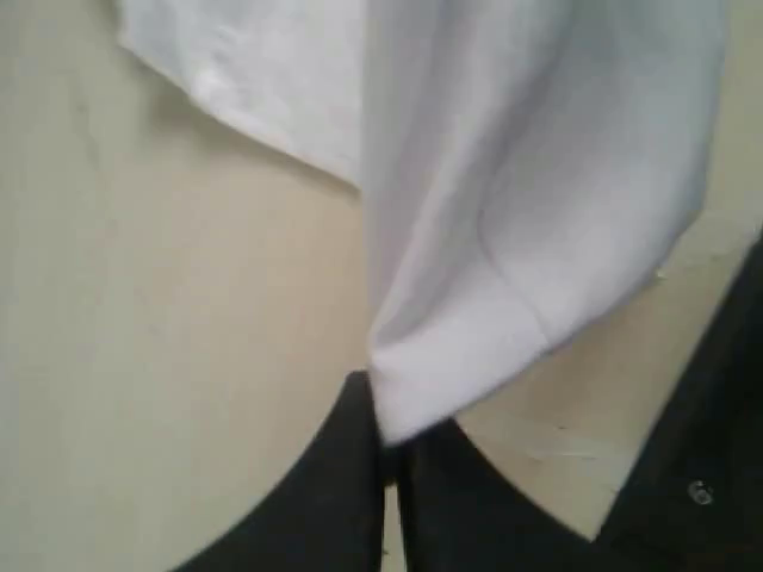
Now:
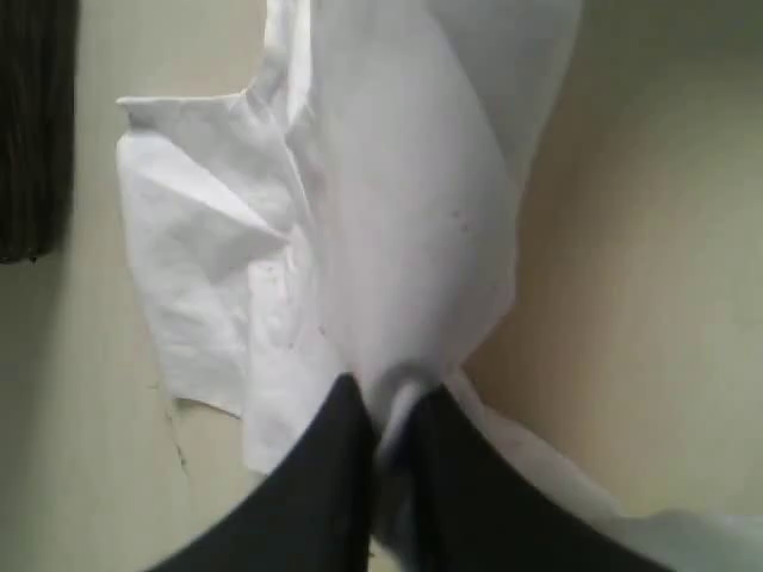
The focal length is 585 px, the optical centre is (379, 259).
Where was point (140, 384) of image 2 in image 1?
[45, 53]
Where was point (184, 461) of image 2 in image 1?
[94, 143]
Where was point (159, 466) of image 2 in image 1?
[65, 150]
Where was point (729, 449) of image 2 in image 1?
[663, 48]
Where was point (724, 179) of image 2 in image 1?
out of view
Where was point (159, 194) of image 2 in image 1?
out of view
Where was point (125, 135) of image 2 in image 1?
out of view
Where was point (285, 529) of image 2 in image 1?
on the gripper
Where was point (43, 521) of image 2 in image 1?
out of view
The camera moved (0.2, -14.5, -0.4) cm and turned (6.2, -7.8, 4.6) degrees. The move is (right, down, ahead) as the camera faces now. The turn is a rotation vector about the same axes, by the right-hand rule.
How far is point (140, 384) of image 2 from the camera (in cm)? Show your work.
In image 1: (45, 53)
Lens distortion: small
Corrected for the turn = (45, 53) rotated by (-6.2, 7.8, -4.6) degrees = (140, 154)
Parallax in y = 154 - 384 = -230 px
Pixels from centre = 154 - 259 = -105 px
Depth = (focal length * move down - pixels from centre * move ahead) / parallax = (585 * (-14.5) - (-105) * (-0.4)) / (-230) = (-8482.5 - 42) / (-230) = -8524.5 / (-230) = 37.1 cm
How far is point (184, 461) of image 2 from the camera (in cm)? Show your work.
In image 1: (94, 143)
Lens distortion: small
Corrected for the turn = (94, 143) rotated by (-6.2, 7.8, -4.6) degrees = (185, 231)
Parallax in y = 231 - 461 = -230 px
Pixels from centre = 231 - 259 = -28 px
Depth = (focal length * move down - pixels from centre * move ahead) / parallax = (585 * (-14.5) - (-28) * (-0.4)) / (-230) = (-8482.5 - 11.2) / (-230) = -8493.7 / (-230) = 36.9 cm
